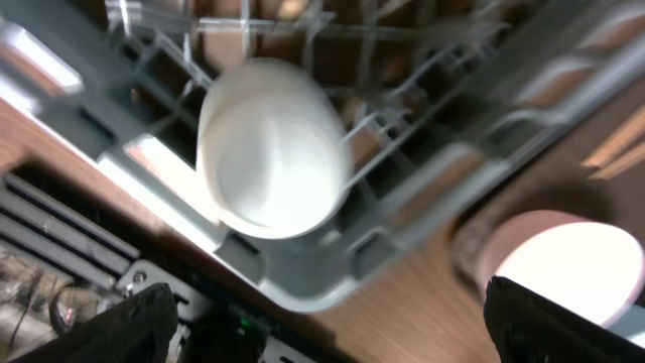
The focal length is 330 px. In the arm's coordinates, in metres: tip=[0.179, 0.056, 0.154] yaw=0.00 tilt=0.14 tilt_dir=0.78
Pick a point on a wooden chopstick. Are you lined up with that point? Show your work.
Wooden chopstick: at (628, 132)
Spot straight below the gripper: (312, 234)
Gap right in the image ≈ 0.266 m
Gap up in the image ≈ 0.013 m
Image right, in the arm's axes = (cos(yaw), sin(yaw)) = (cos(0.00), sin(0.00)) = (1.000, 0.000)
Image up, in the arm's axes = (-sin(yaw), cos(yaw)) = (0.000, 1.000)
Move = gap right * image right + gap up * image up = 0.266 * (1.000, 0.000) + 0.013 * (0.000, 1.000) = (0.266, 0.013) m
Target = tip + move = (0.179, 0.056) + (0.266, 0.013) = (0.445, 0.069) m
Length of the move = sqrt(0.266^2 + 0.013^2) = 0.266 m
Lined up (within 0.02 m)? 0.266 >= 0.02, so no
